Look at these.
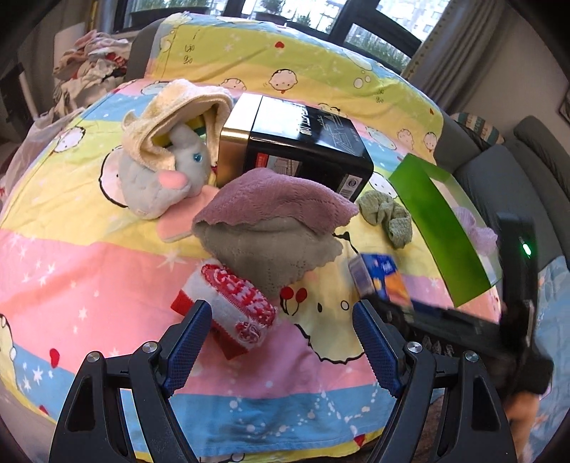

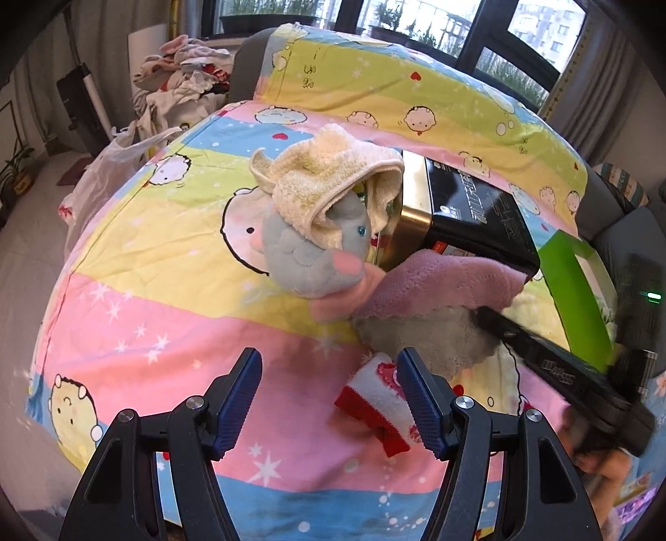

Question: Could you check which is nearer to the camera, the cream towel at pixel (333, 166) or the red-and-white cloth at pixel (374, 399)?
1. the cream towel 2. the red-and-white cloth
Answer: 2

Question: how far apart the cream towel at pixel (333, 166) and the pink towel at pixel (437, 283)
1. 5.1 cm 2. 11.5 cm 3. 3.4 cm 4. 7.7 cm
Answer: 2

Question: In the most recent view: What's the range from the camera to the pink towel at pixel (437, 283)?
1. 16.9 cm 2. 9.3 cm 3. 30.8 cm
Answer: 1

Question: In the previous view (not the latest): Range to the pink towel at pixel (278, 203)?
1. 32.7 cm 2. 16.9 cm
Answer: 2

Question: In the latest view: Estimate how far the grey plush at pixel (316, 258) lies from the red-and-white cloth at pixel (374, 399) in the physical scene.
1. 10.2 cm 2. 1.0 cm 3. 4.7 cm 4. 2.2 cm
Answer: 1

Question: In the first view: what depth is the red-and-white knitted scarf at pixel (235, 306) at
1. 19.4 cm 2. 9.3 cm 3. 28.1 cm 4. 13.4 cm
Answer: 4

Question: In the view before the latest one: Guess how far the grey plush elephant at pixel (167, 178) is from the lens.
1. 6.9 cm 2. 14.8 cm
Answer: 2

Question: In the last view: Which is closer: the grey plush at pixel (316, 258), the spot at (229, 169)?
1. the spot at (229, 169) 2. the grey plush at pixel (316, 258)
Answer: 2

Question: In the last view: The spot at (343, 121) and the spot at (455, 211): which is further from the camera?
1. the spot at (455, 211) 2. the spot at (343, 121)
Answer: 2

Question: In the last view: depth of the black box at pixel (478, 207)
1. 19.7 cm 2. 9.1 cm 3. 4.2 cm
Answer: 1

